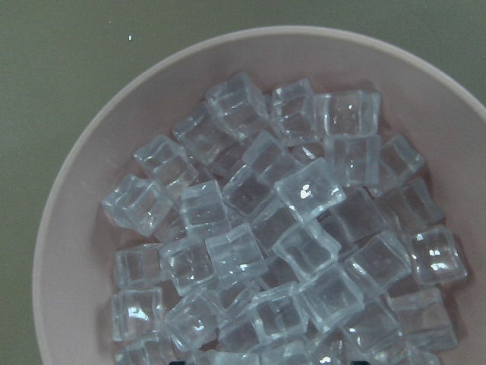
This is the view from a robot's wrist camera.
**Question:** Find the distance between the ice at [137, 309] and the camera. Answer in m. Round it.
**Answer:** ~0.17 metres

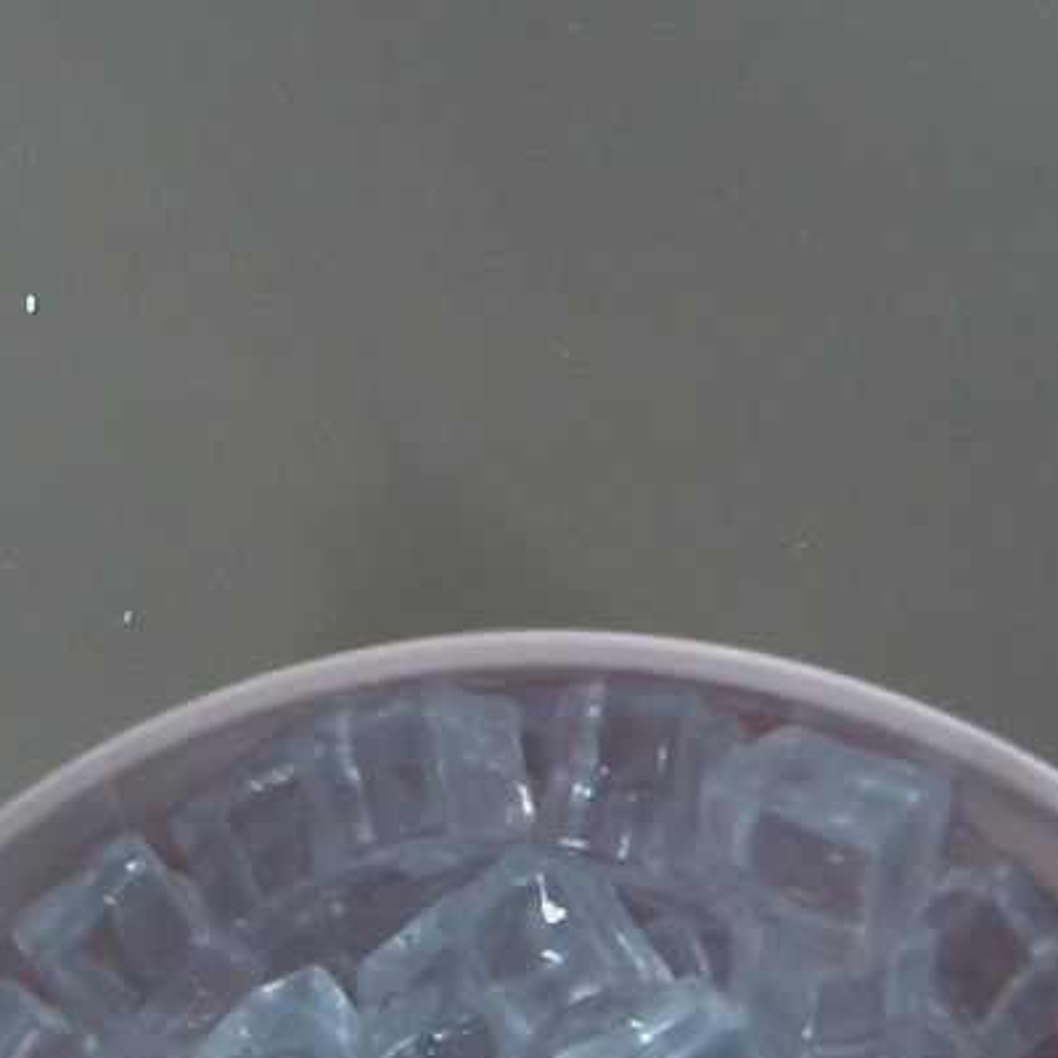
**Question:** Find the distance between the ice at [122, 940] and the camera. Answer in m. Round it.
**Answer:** ~0.16 metres

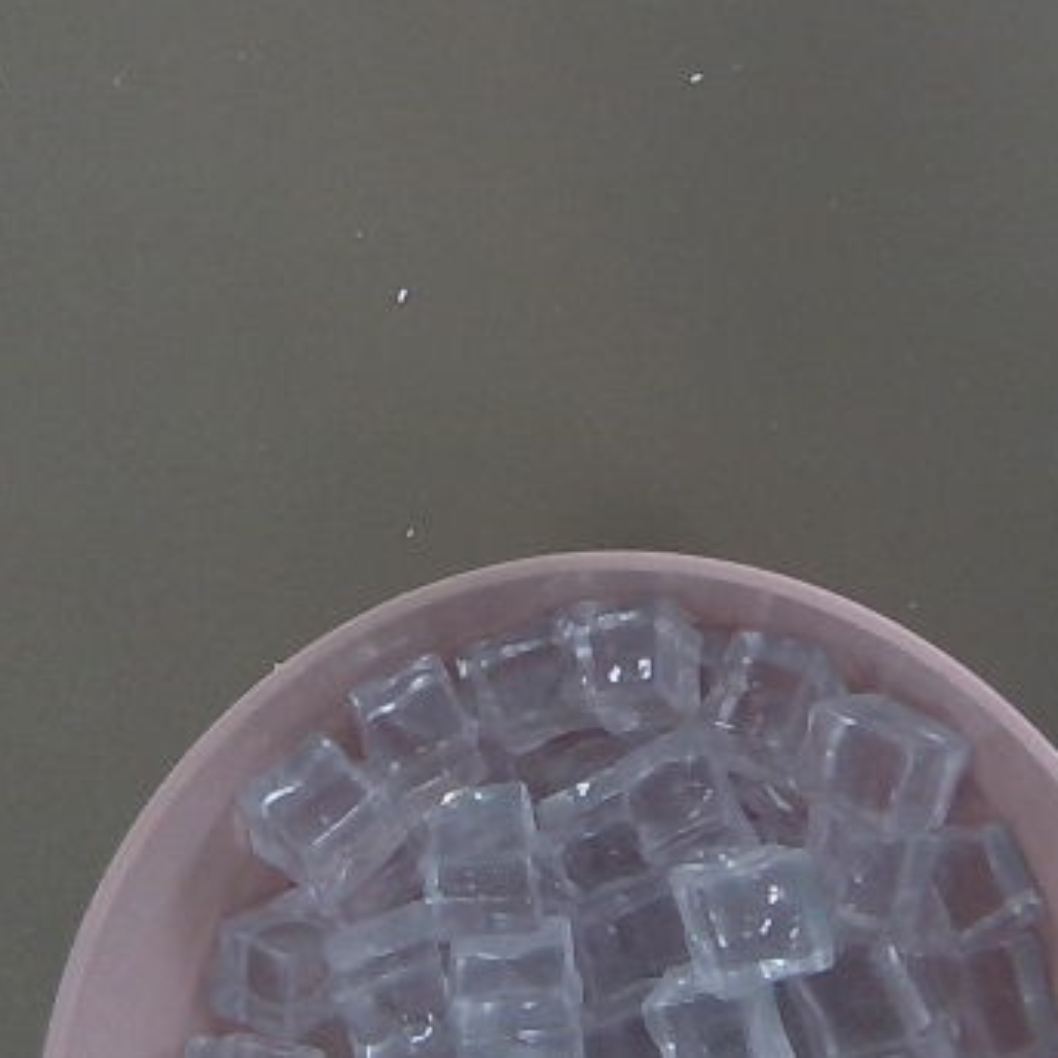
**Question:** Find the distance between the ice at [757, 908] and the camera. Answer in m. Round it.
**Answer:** ~0.27 metres

